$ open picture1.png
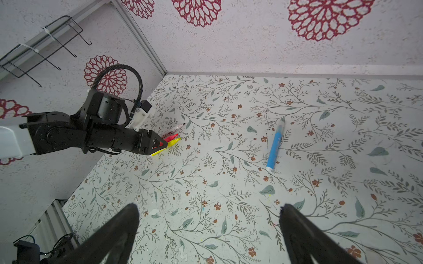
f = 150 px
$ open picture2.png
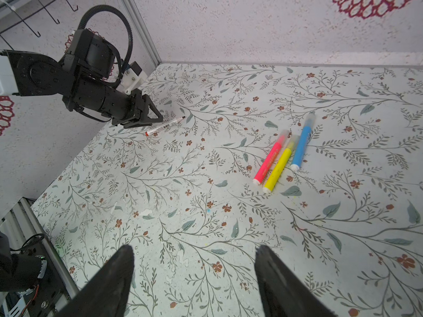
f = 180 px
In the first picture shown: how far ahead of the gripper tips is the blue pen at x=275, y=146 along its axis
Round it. Estimated 10 in.
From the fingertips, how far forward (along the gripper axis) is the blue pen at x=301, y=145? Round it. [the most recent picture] That'd be 10 in.
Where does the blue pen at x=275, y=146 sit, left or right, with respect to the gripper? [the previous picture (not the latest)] Right, judging by the image.
